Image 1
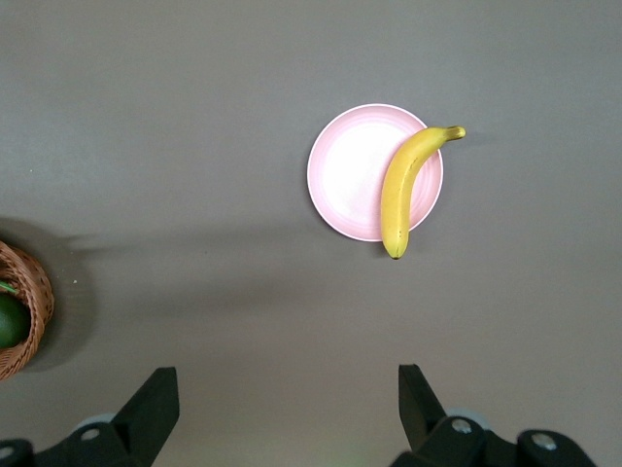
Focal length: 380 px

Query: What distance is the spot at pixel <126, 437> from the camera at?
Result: 11.2cm
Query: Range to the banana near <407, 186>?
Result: 51.8cm
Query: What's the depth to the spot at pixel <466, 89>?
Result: 54.2cm
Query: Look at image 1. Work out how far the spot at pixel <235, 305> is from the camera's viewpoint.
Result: 59.6cm
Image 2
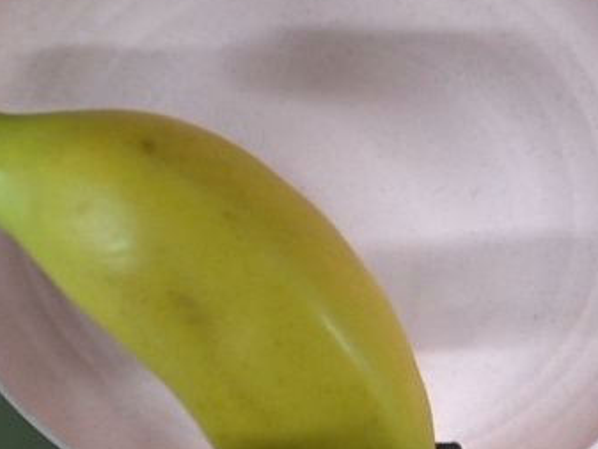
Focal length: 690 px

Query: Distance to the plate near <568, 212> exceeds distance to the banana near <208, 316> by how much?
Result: 7.0cm
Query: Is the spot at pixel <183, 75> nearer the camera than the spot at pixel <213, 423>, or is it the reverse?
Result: the spot at pixel <213, 423>
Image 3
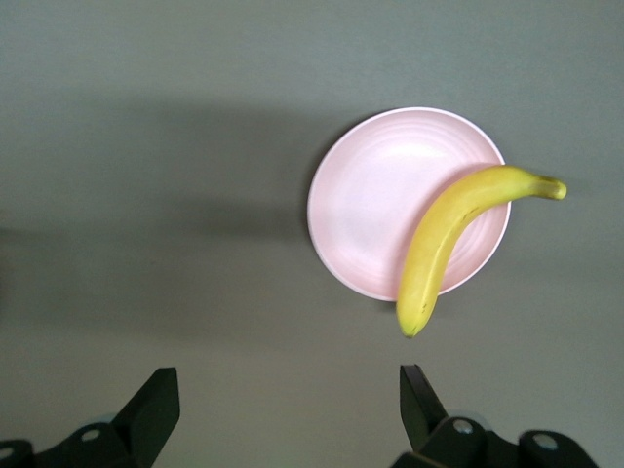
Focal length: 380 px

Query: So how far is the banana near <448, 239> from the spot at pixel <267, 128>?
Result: 20.1cm
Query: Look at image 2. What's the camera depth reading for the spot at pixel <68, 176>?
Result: 10.0cm
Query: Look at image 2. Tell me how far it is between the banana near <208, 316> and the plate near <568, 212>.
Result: 10.8cm
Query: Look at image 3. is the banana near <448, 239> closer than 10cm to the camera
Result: no
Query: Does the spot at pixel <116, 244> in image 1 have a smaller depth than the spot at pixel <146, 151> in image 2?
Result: no
